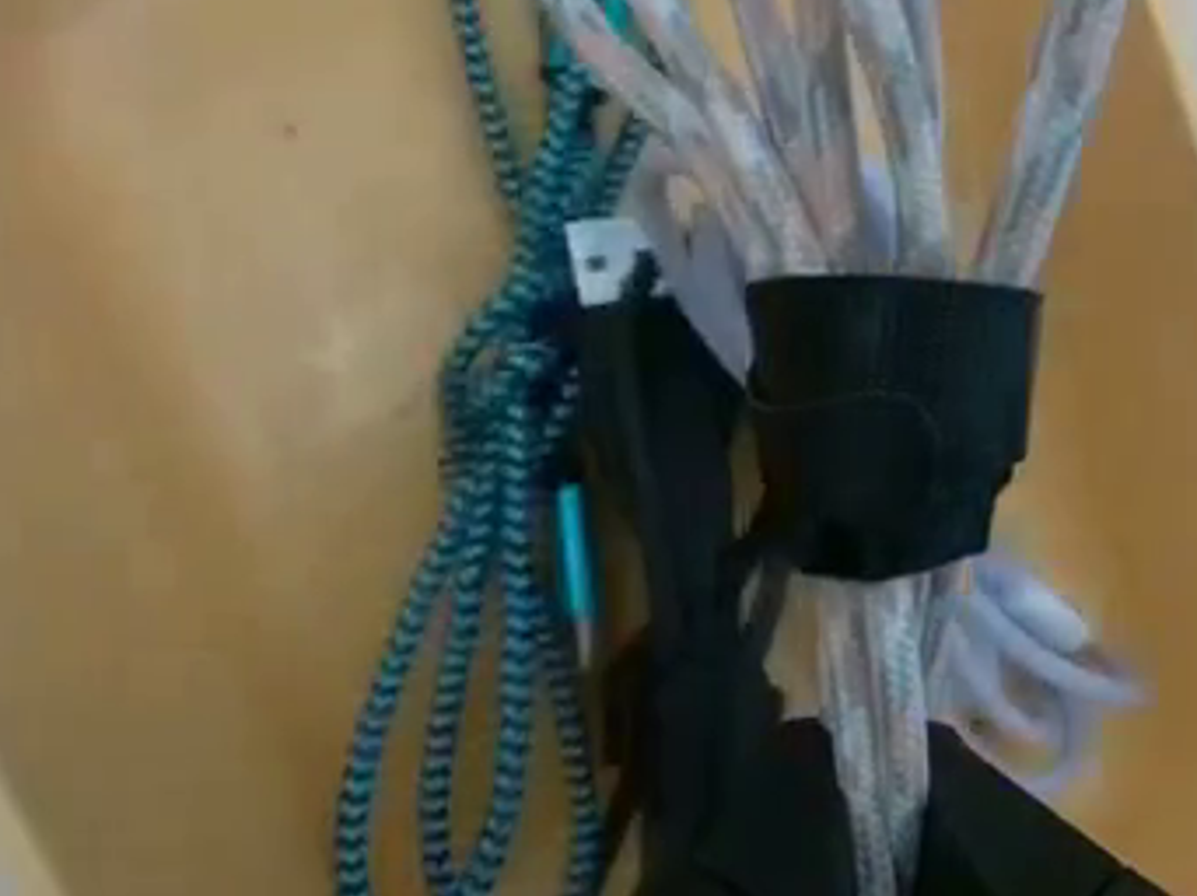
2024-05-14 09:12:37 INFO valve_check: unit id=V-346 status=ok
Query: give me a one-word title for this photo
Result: cables
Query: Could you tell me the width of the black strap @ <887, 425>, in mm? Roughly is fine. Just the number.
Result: 22
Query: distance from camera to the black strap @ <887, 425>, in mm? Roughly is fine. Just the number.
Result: 86
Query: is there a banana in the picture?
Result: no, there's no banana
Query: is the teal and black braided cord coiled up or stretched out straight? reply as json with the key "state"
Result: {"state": "coiled up"}
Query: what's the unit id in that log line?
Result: it's V-346
